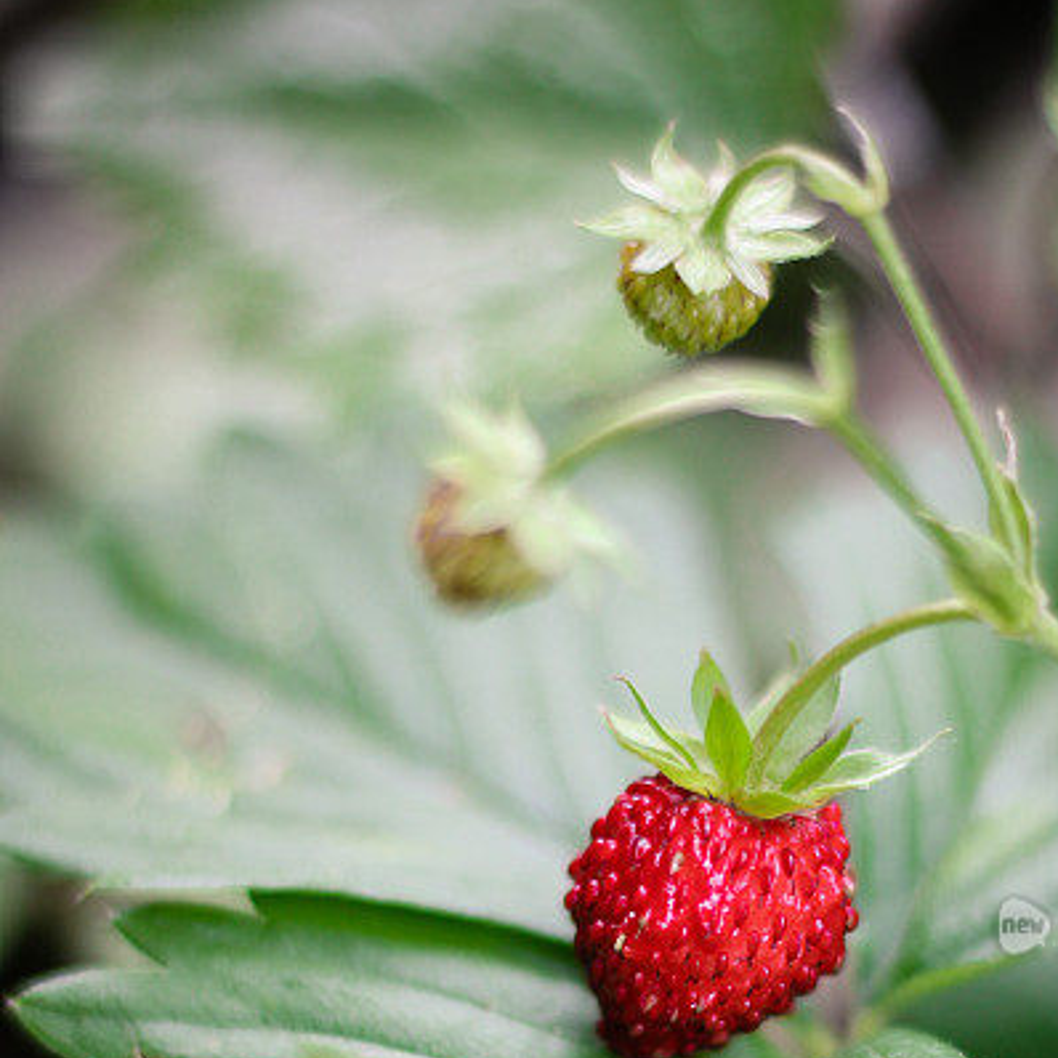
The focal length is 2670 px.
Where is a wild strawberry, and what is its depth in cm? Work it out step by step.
Position in the image: (721, 870)
Endpoints: (641, 1056), (790, 684)
Apparent size = √((790 - 641)² + (1056 - 684)²) = 401 px
Real size ≈ 1.7 cm
Depth = focal length × real size / apparent size = 2670 × 1.7 / 401 = 11.3 cm
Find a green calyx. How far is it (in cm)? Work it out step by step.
Position in the image: (758, 745)
Endpoints: (607, 724), (913, 761)
Apparent size = √((913 - 607)² + (761 - 724)²) = 308 px
Real size ≈ 1.3 cm
Depth = focal length × real size / apparent size = 2670 × 1.3 / 308 = 11.3 cm
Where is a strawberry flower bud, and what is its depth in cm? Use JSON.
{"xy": [703, 245], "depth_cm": 11.1}
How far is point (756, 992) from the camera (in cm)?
11.4
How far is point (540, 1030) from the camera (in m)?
0.118
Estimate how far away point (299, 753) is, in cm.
14.1
